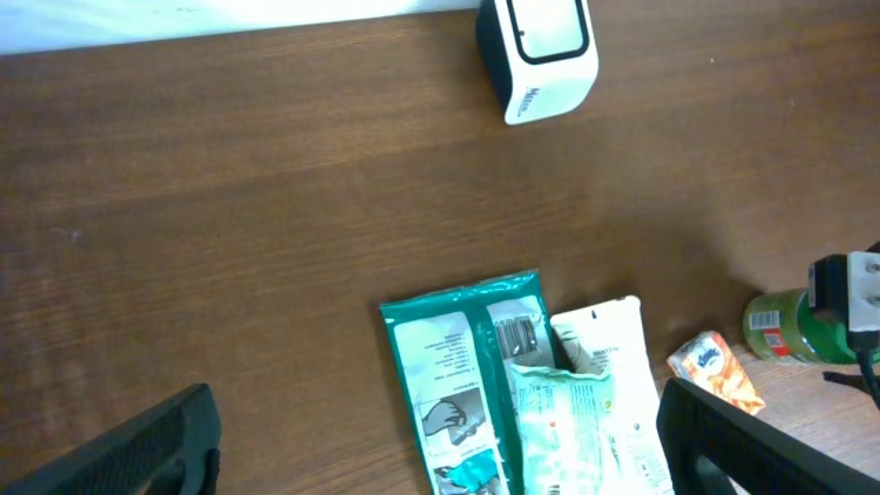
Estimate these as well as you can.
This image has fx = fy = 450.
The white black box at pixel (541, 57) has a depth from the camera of 39.0cm.
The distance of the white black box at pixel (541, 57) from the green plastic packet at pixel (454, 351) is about 26.4cm.
